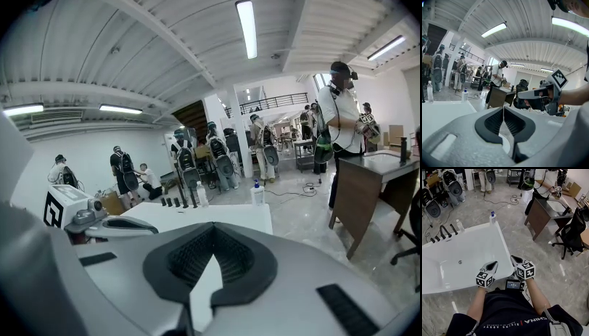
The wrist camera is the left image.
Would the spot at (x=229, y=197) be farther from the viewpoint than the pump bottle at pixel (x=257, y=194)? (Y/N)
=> Y
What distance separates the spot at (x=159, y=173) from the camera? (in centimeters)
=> ~456.7 centimeters
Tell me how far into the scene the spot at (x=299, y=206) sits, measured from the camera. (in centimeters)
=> ~125.9 centimeters
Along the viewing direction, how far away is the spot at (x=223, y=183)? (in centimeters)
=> ~250.0 centimeters
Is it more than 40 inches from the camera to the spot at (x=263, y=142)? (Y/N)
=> Y
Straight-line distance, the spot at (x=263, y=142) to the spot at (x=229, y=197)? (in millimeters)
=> ~1334 millimeters
